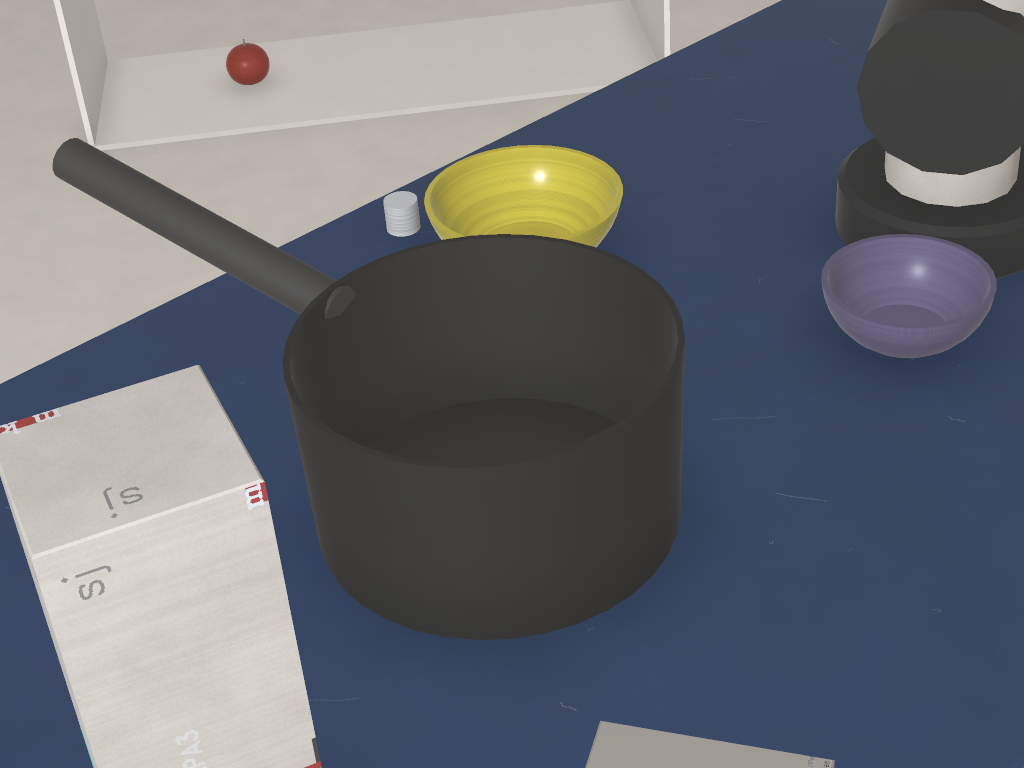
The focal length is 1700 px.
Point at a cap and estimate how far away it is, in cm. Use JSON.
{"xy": [401, 213], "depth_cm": 96.4}
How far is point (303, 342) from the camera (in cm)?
74.2
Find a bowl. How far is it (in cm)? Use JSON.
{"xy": [908, 293], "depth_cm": 87.9}
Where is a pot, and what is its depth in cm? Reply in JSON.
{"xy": [463, 394], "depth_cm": 83.3}
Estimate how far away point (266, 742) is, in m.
0.549
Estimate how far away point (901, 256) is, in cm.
87.9
